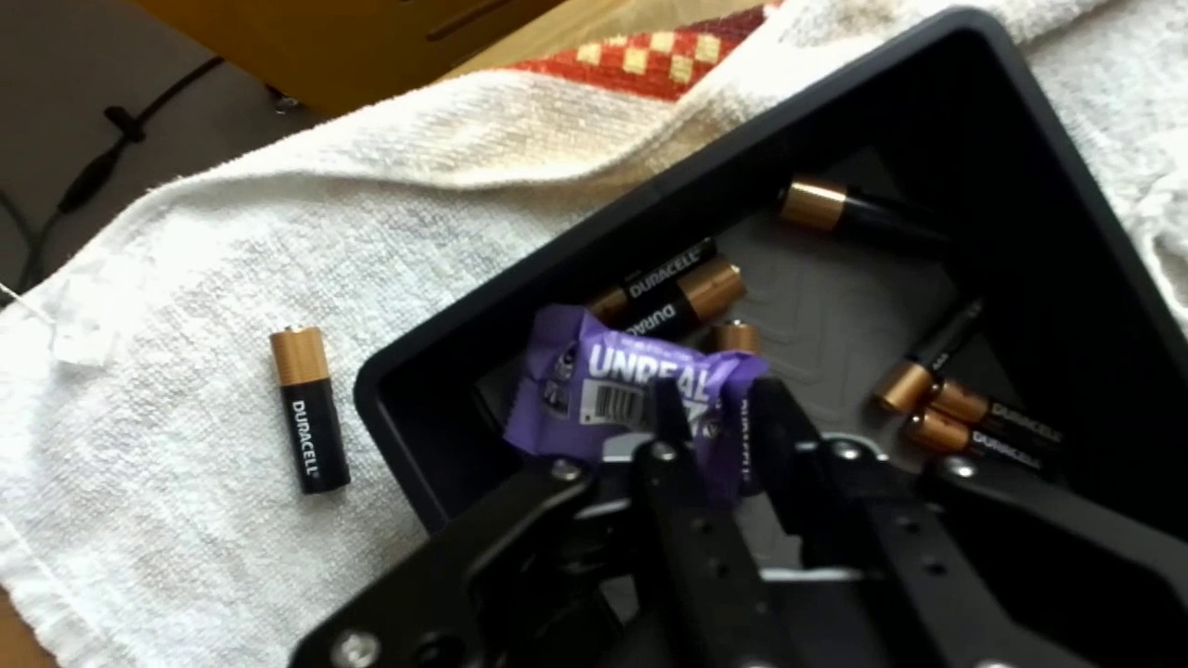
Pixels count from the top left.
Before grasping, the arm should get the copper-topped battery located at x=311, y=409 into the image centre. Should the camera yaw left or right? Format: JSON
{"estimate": "left"}
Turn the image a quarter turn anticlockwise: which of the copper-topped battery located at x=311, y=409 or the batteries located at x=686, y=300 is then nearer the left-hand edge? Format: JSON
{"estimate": "the batteries"}
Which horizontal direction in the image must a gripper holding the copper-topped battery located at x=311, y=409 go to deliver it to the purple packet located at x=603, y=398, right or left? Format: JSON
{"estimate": "right"}
